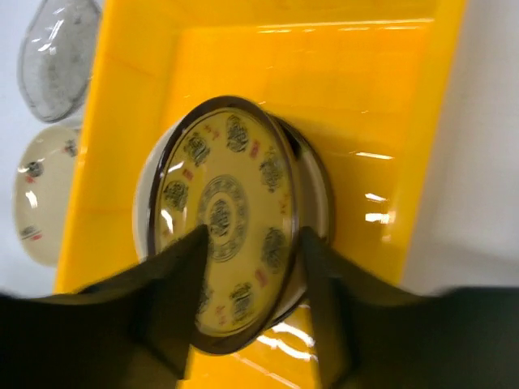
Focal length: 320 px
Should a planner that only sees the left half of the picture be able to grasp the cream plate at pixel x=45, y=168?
yes
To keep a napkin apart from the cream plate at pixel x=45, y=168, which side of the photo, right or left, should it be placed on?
right
